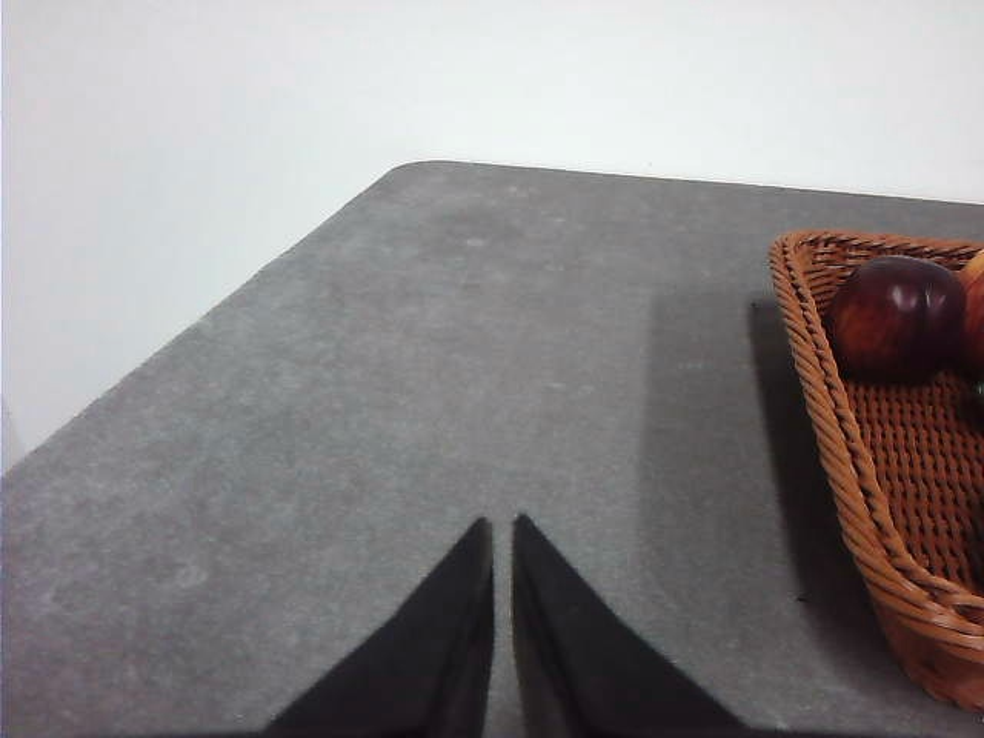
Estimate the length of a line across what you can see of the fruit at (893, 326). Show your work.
Actual size: about 6.2 cm
Edges: (889, 381), (899, 256)
Size in the image = sqrt((899 - 889)^2 + (381 - 256)^2) = 125 px
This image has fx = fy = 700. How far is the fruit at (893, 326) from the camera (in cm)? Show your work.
Distance from the camera = focal length * actual size / size in the image = 700 * 6.2 / 125 = 34.7 cm
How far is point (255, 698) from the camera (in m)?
0.220
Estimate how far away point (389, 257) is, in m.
0.526
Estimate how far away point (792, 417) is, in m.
0.356
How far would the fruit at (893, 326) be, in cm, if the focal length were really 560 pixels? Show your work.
Distance from the camera = focal length * actual size / size in the image = 560 * 6.2 / 125 = 27.8 cm
